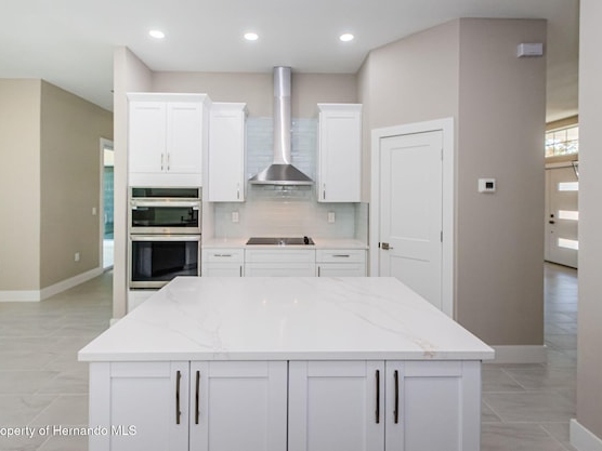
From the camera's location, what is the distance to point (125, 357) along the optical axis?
45.6 inches

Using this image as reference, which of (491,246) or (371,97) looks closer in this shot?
(491,246)

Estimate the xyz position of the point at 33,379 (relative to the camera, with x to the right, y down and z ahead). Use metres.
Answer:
(-2.01, 1.15, 2.79)

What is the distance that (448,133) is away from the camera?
3302 mm

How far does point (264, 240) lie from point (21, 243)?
3.34 metres

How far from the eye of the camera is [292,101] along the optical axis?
465 cm

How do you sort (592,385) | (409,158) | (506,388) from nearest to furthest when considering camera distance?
(592,385)
(506,388)
(409,158)

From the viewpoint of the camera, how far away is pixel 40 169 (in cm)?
495

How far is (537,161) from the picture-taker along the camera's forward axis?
3268 mm

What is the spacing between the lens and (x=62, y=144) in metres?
5.45

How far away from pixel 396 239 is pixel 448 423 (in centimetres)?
262

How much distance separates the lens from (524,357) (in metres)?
3.31

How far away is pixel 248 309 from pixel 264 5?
2595 millimetres

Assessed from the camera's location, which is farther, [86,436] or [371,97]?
[371,97]

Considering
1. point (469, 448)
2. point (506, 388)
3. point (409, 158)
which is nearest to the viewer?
point (469, 448)

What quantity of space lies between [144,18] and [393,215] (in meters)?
2.88

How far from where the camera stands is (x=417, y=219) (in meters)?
3.59

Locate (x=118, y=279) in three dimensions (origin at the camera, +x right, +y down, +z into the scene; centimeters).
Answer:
(-187, 56, 385)

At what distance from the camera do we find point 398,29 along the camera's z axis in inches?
137

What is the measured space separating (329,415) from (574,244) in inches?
330

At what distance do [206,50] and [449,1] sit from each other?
2.33 m

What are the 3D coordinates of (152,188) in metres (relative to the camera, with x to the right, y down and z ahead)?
(-1.52, -0.37, 3.83)

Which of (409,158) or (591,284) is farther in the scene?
(409,158)
